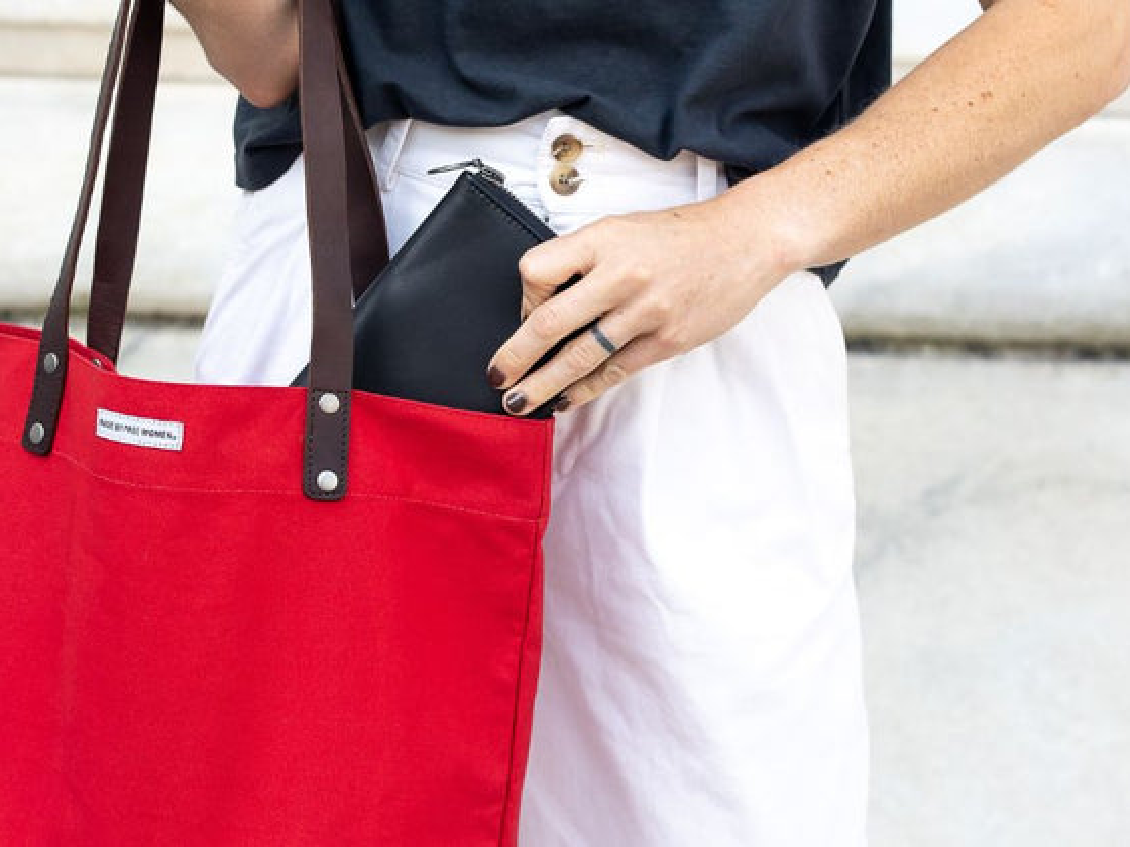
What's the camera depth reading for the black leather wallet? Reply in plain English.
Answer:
Seen from the camera, the black leather wallet lies at a depth of 1.20 m.
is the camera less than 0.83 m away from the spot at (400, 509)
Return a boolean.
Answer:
false
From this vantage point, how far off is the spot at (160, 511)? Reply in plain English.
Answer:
The spot at (160, 511) is at a depth of 1.21 m.
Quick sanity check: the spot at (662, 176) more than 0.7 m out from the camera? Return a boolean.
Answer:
true
